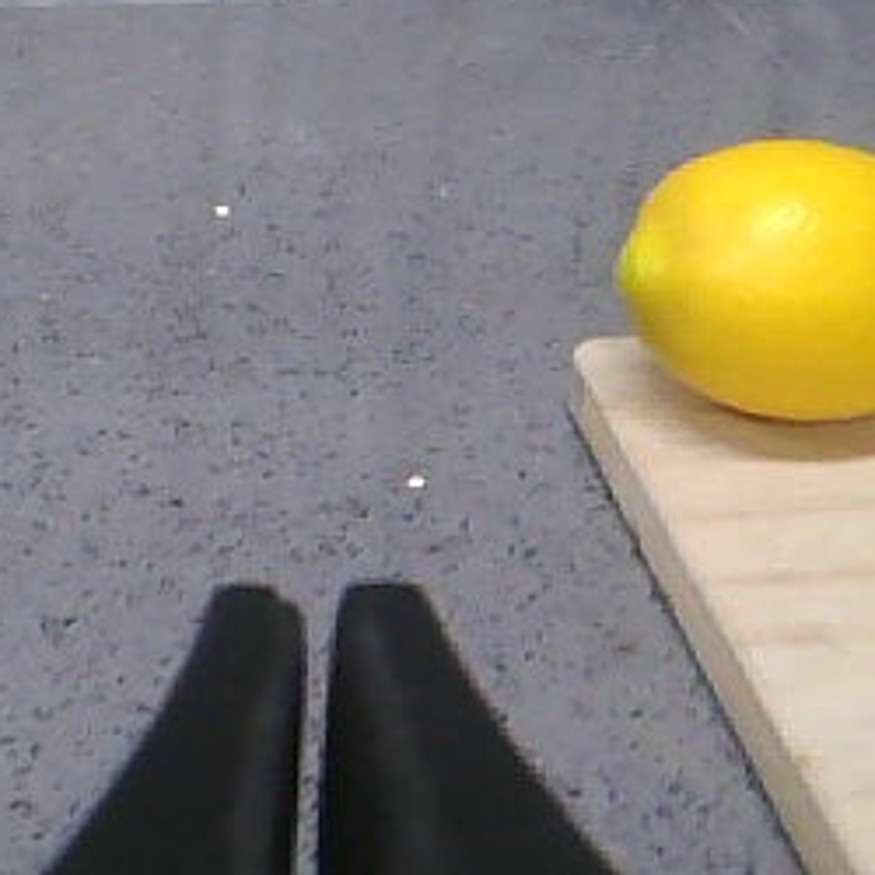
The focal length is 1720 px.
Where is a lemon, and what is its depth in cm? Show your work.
Position in the image: (803, 278)
Endpoints: (803, 141), (803, 418)
Apparent span = 418 - 141 = 277 px
Real span ~ 6.1 cm
Distance from the camera = focal length * real span / apparent span = 1720 * 6.1 / 277 = 37.9 cm
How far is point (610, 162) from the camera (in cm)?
58.2
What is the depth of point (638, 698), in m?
0.344
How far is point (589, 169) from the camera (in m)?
0.576
